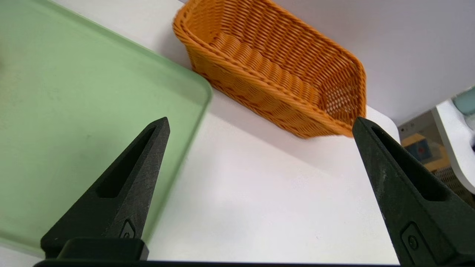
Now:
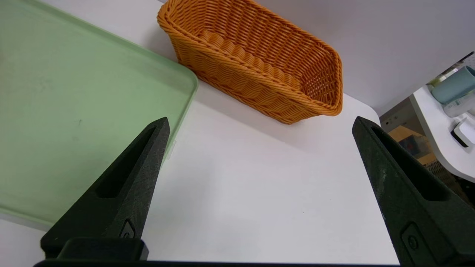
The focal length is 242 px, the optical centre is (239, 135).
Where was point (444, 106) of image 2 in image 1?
[466, 117]
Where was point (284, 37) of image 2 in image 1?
[305, 43]
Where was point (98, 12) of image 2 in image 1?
[110, 11]
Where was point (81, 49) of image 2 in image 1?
[91, 54]
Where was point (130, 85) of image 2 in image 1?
[142, 95]
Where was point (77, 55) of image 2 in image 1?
[87, 61]
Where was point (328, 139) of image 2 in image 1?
[345, 155]
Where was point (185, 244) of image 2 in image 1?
out of view
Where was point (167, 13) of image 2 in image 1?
[184, 19]
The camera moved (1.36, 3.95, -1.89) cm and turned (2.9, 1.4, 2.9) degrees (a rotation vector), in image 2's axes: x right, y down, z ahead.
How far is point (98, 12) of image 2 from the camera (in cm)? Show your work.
In image 1: (110, 11)
Lens distortion: small
Without the rotation = (110, 11) rotated by (-2.9, -1.4, -2.9) degrees = (100, 31)
Disparity in y = 31 − 12 = 19 px
Pixels from centre = 31 − 135 = -104 px
Depth = (focal length × move down − pixels from centre × move ahead) / disparity = (242 × 3.95 − (-104) × (-1.89)) / 19 = (955.9 − 196.56) / 19 = 759.34 / 19 = 40.0 cm
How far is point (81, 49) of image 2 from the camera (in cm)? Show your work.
In image 1: (91, 54)
Lens distortion: small
Without the rotation = (91, 54) rotated by (-2.9, -1.4, -2.9) degrees = (81, 74)
Disparity in y = 74 − 49 = 25 px
Pixels from centre = 74 − 135 = -61 px
Depth = (focal length × move down − pixels from centre × move ahead) / disparity = (242 × 3.95 − (-61) × (-1.89)) / 25 = (955.9 − 115.29) / 25 = 840.61 / 25 = 33.6 cm
